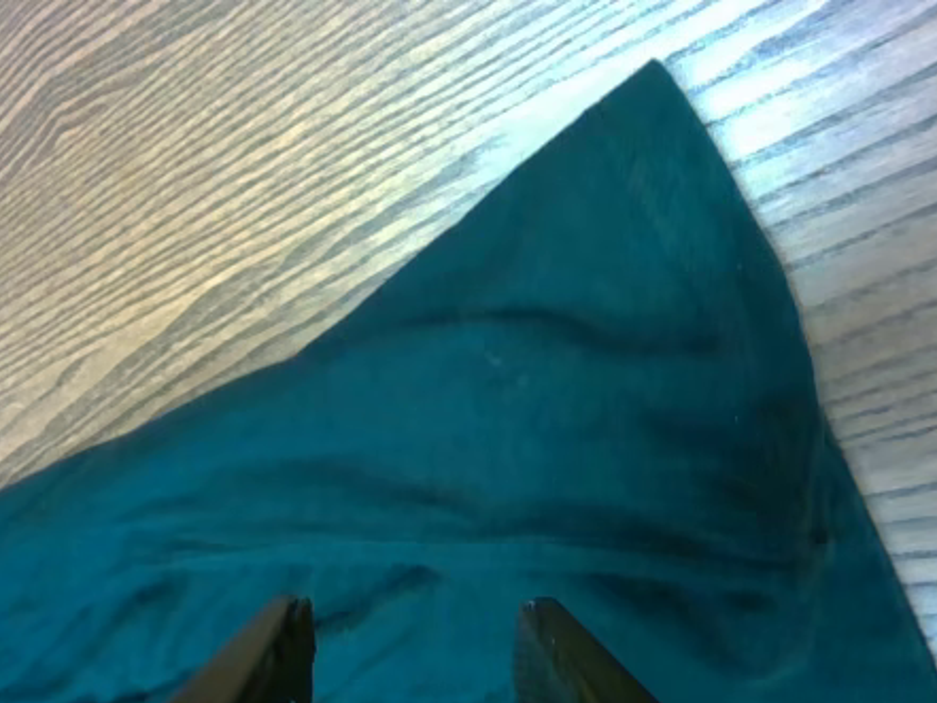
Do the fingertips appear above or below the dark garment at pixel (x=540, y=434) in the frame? below
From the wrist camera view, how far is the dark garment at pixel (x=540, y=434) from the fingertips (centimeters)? ~12.1 centimeters
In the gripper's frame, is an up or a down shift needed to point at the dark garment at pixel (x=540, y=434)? down
